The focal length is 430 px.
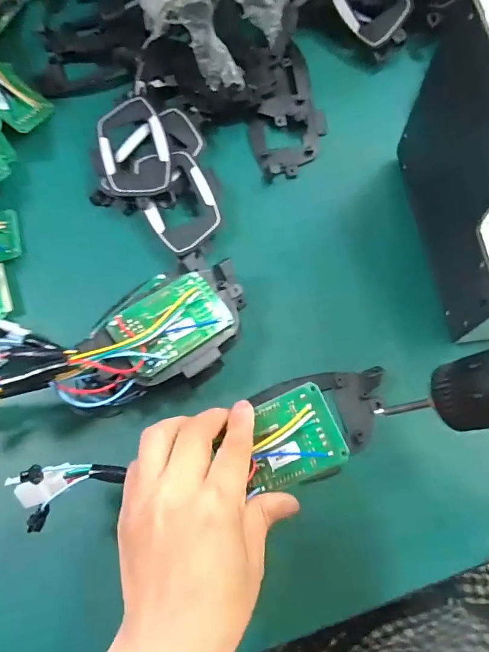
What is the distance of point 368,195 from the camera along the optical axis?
14.39 inches

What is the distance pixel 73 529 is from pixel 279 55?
457 millimetres

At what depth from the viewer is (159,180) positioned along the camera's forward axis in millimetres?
364

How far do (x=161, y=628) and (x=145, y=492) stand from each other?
0.187 ft

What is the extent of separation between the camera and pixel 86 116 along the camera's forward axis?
42.2cm

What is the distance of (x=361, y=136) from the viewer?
0.390 meters

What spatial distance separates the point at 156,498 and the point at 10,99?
398mm

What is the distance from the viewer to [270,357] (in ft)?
1.095

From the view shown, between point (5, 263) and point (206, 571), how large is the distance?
0.297 metres

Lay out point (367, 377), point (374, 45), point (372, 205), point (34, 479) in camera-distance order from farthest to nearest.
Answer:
1. point (374, 45)
2. point (372, 205)
3. point (367, 377)
4. point (34, 479)

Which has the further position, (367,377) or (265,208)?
(265,208)

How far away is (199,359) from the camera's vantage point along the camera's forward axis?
29.7cm

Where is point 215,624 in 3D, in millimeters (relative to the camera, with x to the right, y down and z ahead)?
(-13, 130, 187)

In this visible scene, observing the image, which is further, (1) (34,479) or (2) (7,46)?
(2) (7,46)

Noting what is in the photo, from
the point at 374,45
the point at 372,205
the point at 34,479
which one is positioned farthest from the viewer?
the point at 374,45

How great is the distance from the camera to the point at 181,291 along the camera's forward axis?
0.307 meters

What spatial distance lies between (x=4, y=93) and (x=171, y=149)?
177mm

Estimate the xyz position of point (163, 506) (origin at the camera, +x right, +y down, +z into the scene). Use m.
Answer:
(-0.039, 0.086, 0.204)

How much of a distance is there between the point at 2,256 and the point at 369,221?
1.013ft

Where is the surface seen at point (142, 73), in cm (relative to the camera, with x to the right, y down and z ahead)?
(-9.8, -24.3, 41.3)

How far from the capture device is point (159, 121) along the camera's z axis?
38.1 centimetres

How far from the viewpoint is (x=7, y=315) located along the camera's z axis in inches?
13.56

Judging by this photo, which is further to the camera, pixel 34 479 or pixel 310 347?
pixel 310 347
